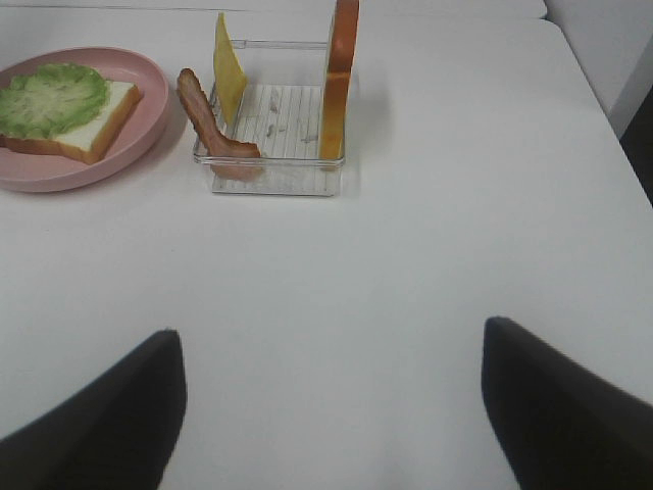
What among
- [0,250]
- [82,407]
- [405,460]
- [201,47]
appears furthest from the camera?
[201,47]

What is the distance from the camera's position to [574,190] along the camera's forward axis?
18.92 inches

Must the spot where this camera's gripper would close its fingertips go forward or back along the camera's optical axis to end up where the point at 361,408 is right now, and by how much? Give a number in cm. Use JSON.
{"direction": "forward", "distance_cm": 22.9}

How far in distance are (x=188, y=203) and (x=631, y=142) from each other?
1.573 feet

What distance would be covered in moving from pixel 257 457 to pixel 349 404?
0.069m

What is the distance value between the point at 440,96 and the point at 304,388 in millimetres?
364

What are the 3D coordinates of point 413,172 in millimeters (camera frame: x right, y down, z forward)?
(85, -53, 496)

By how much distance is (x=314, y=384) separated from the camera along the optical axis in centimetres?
36.0

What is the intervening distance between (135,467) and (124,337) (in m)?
0.317

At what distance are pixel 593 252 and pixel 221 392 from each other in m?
0.322

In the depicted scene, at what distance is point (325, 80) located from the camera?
0.426 m

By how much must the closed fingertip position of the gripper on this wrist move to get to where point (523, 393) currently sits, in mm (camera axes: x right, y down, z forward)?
(38, 1, -21)

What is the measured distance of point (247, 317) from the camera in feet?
1.292

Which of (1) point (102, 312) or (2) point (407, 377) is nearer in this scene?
(2) point (407, 377)

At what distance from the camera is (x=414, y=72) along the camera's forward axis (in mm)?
598

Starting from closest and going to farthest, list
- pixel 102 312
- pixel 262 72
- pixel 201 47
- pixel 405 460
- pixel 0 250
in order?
pixel 405 460
pixel 102 312
pixel 0 250
pixel 262 72
pixel 201 47

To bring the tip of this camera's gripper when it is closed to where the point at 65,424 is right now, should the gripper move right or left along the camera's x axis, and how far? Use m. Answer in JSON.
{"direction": "left", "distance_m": 0.040}

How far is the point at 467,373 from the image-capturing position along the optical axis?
0.366 m

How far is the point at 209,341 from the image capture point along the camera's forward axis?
38.2 cm

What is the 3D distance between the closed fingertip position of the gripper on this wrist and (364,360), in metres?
0.261

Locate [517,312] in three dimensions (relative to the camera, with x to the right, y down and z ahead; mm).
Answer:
(148, 67, 397)

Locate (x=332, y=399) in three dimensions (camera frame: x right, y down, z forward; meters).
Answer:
(0.004, 0.120, 0.353)

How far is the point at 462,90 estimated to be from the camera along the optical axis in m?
0.578

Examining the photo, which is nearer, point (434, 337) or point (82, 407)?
point (82, 407)

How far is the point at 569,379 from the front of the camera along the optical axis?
89 mm

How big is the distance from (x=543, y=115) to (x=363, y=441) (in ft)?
1.295

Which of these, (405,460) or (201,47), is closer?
(405,460)
